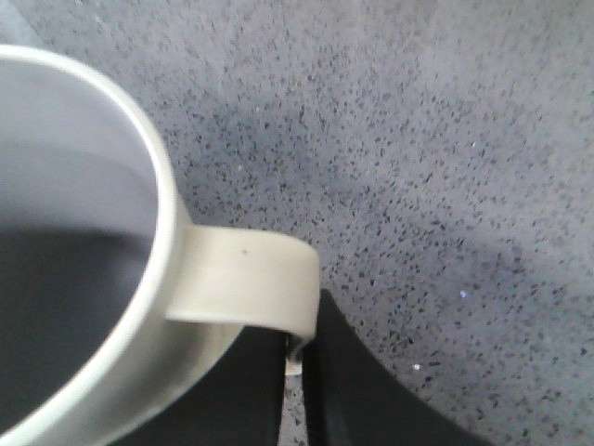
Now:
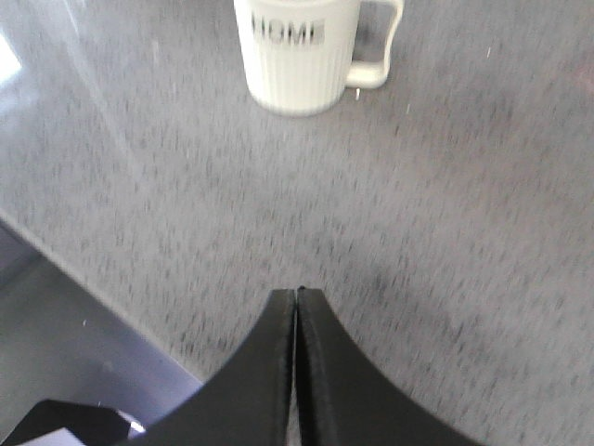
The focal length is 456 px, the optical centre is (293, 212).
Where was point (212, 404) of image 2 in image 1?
on the gripper
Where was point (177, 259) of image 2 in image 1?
out of view
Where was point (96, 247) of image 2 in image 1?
out of view
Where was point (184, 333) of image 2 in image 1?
out of view
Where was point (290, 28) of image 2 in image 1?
out of view
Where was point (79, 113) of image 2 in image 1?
out of view
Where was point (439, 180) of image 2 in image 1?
out of view
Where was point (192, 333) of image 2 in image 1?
out of view
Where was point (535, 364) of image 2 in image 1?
out of view
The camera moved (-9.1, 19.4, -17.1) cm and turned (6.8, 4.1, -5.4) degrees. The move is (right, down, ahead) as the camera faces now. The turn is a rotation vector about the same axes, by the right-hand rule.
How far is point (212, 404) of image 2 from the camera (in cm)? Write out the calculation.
Same point in image 1: it moves with the camera, so can't triangulate
Estimated depth ≈ 6.6 cm
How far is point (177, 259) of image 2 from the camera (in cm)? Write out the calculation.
Same point in image 1: out of view, so can't triangulate
Estimated depth ≈ 26.8 cm
